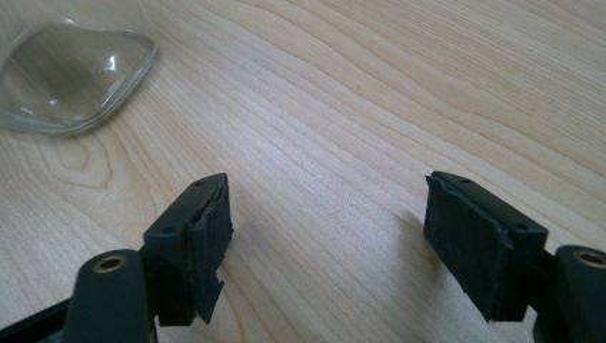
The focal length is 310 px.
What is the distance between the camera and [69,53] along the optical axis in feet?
0.490

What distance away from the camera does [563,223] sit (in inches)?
4.27

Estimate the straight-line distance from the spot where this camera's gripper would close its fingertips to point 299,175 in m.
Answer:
0.013

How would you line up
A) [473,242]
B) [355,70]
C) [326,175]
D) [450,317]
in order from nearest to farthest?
[473,242], [450,317], [326,175], [355,70]

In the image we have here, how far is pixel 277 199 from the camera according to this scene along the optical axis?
0.114 m

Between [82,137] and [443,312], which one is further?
[82,137]

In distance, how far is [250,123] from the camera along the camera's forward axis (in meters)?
0.131

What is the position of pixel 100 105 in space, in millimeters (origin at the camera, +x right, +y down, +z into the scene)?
(-87, -29, 134)

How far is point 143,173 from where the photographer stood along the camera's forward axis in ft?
0.389

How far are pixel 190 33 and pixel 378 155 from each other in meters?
0.115

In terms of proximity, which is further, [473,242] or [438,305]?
[438,305]

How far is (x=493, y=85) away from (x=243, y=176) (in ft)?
0.392

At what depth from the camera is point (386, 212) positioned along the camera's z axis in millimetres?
111

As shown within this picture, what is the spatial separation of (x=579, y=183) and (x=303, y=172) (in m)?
0.104

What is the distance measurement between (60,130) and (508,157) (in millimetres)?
181

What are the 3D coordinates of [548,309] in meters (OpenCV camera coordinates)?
(0.047, 0.026, 0.059)

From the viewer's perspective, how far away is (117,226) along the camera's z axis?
10.8cm

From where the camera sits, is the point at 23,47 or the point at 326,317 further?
the point at 23,47

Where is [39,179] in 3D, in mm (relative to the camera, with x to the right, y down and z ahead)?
(-100, 3, 117)

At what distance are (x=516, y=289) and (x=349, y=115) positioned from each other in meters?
0.089

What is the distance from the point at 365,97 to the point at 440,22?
0.071 m

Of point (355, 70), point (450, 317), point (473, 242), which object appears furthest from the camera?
point (355, 70)

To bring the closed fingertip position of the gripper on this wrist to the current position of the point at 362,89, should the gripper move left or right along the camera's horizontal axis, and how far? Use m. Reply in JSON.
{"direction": "right", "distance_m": 0.018}

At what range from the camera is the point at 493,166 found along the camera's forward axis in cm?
12.0

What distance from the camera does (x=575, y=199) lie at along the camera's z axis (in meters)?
0.113

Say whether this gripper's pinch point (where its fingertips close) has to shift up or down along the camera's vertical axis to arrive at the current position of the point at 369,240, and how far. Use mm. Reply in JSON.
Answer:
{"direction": "down", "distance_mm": 17}

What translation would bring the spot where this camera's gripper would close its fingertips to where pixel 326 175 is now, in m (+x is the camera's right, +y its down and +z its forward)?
(0.000, -0.005, 0.006)
